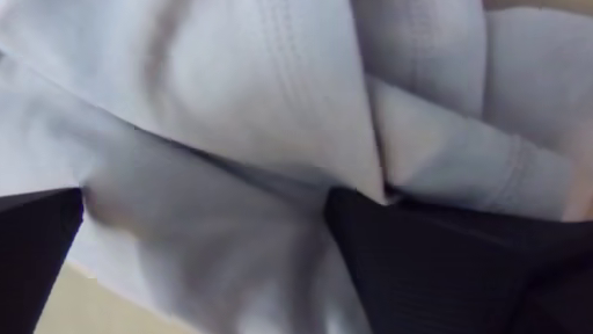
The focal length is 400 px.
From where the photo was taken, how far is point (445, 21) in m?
0.087

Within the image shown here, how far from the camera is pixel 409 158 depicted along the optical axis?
0.085 m

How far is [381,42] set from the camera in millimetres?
95

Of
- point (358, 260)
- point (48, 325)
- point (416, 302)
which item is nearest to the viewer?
point (416, 302)

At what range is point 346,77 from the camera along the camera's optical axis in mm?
89

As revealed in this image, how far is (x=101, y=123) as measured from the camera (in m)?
0.125

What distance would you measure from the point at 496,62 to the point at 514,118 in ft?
0.051

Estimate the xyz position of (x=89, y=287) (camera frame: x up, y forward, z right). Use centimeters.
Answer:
(-6.9, 18.8, -10.7)

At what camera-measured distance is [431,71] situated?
3.61 inches

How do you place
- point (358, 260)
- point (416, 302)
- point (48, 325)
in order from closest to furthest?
1. point (416, 302)
2. point (358, 260)
3. point (48, 325)

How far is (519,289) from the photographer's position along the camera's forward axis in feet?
0.161

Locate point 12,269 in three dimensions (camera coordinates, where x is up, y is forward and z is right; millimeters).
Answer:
(-23, 63, -54)

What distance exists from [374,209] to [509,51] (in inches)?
2.12

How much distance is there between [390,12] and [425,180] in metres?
0.042

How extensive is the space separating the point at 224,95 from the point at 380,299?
6.5 centimetres

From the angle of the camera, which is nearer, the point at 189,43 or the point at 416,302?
the point at 416,302

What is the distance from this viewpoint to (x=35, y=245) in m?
0.072

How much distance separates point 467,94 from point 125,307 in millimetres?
178

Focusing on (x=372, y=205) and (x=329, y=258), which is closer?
(x=372, y=205)

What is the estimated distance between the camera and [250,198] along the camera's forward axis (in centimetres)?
11.4

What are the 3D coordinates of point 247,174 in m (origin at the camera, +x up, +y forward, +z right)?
(-0.002, 0.115, -0.014)

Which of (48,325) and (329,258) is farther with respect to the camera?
(48,325)
